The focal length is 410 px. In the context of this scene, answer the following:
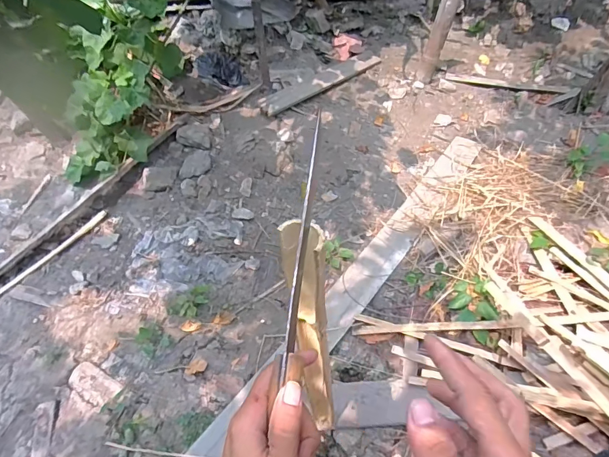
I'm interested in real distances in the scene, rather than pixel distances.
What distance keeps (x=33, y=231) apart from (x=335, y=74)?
3.929 feet

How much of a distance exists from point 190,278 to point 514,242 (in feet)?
3.050

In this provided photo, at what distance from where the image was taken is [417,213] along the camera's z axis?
126.1 cm

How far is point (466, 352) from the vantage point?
909 mm

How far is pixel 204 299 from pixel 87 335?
29.3cm

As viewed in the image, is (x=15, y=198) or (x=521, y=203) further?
(x=15, y=198)

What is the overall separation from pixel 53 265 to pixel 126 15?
2.932 feet

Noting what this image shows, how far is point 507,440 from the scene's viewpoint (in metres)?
0.219

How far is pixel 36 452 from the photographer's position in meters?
0.871

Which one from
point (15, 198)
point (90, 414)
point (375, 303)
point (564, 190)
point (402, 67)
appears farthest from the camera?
point (402, 67)

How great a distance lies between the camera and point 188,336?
1043mm

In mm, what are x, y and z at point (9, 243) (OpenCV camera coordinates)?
(-878, 46, 1269)

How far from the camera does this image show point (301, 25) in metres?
1.700

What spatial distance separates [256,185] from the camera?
1385 mm

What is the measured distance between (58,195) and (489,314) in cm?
138.4

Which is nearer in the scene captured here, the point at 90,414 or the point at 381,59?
the point at 90,414

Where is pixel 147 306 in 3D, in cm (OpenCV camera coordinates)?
(-41.5, 20.7, 111.0)

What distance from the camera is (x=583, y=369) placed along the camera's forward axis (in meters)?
0.848

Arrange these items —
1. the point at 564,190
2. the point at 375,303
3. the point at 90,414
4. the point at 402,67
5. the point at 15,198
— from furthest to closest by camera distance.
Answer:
the point at 402,67 > the point at 15,198 > the point at 564,190 > the point at 375,303 > the point at 90,414

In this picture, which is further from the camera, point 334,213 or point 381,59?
point 381,59

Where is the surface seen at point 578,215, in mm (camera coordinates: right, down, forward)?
(826, -39, 1175)

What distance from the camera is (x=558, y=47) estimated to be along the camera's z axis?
1.650 m

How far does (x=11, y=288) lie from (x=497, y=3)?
2.108 meters
